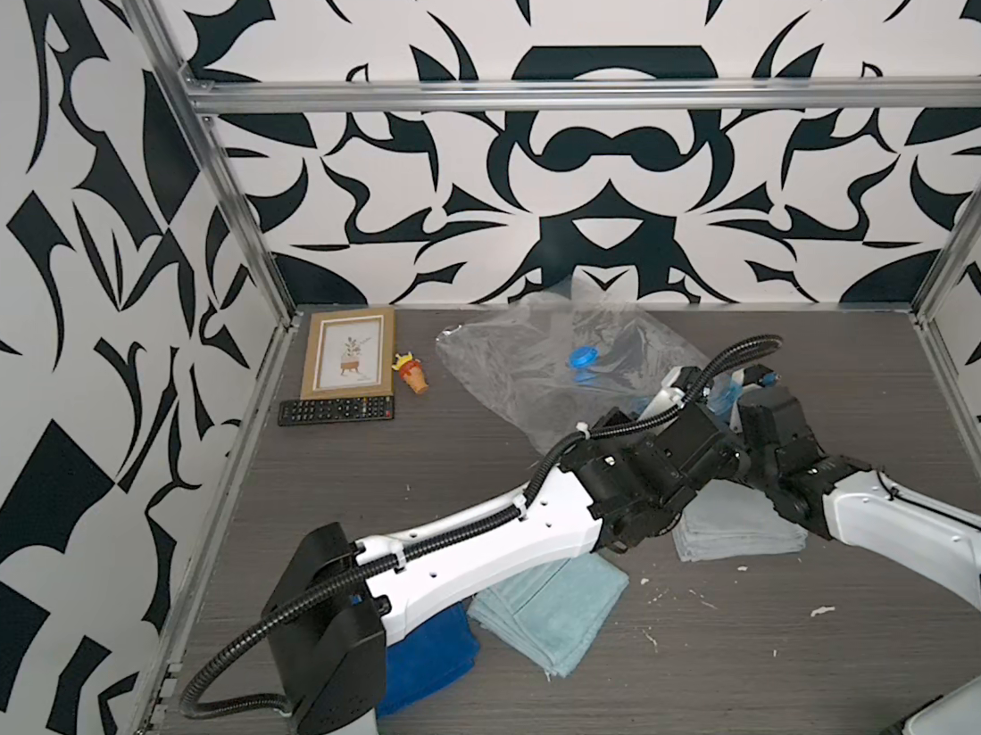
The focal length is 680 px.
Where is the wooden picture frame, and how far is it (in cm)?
(350, 352), 114.5 cm
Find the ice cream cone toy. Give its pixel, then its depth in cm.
(406, 364), 110.3 cm
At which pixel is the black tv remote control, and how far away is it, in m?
(289, 412), 1.051 m
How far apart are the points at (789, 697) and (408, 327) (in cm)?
83.1
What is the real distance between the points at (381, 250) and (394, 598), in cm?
83.9
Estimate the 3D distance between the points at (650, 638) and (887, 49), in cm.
84.0
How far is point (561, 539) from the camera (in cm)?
50.6
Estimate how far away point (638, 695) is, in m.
0.827
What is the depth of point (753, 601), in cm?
89.7
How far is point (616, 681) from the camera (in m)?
0.833
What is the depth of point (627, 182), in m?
1.069
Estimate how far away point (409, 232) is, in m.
1.143
